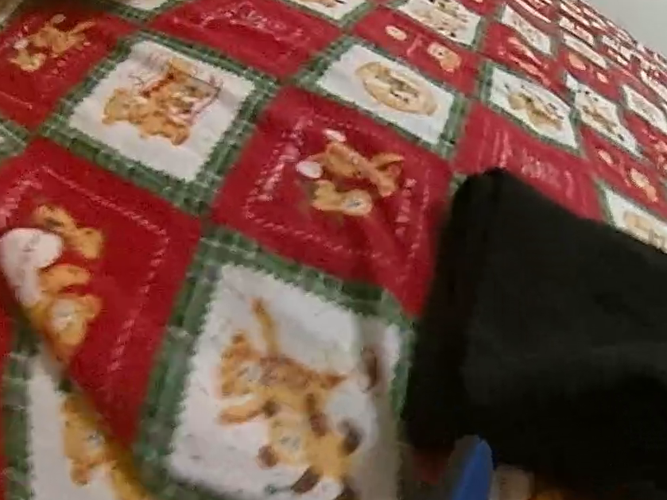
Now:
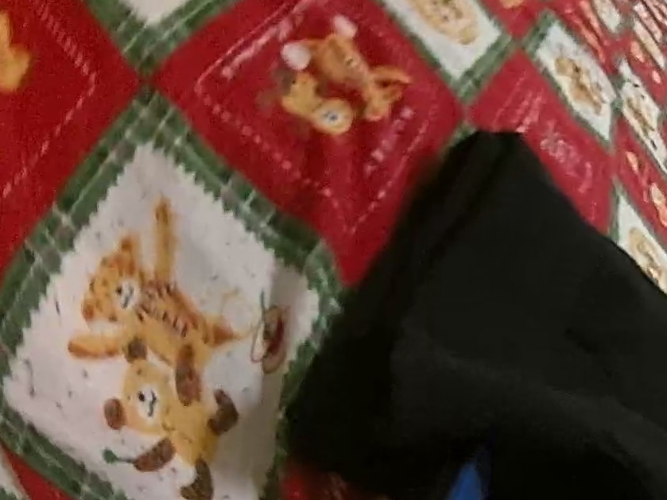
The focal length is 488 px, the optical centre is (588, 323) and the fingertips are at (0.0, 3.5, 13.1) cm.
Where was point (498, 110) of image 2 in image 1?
[478, 155]
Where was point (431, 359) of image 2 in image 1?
[493, 352]
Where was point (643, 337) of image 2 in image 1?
out of view
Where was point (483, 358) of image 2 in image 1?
[532, 338]
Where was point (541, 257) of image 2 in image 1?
[549, 253]
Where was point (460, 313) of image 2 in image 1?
[503, 310]
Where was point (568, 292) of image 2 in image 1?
[579, 272]
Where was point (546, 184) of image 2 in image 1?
[538, 200]
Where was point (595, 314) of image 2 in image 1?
[616, 283]
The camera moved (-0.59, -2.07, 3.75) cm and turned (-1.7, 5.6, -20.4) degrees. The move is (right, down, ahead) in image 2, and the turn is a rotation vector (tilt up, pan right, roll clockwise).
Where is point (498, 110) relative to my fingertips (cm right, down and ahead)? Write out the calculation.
Match in image 1: (478, 155)
Lens distortion: too large to triangulate
Depth by eye ≈ 20.1 cm
Right of the camera ≈ -4.0 cm
Down from the camera ≈ -9.6 cm
From the fingertips = (right, down, depth) - fingertips = (-4.0, -9.6, 20.1) - (0.0, 3.5, 13.1) = (-4.0, -13.1, 7.0) cm
If I closed now, would that point be between the fingertips? no
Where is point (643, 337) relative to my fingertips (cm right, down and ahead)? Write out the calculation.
Match in image 1: out of view, so can't triangulate
Depth by eye ≈ 20.8 cm
Right of the camera = (x - centre x) * depth / focal length = (643 - 588) * 20.8 / 488 = 2.3 cm
Down from the camera = (y - centre y) * depth / focal length = (337 - 323) * 20.8 / 488 = 0.6 cm
From the fingertips = (right, down, depth) - fingertips = (2.3, 0.6, 20.8) - (0.0, 3.5, 13.1) = (2.3, -2.9, 7.7) cm
If I closed now, would that point be between the fingertips? no
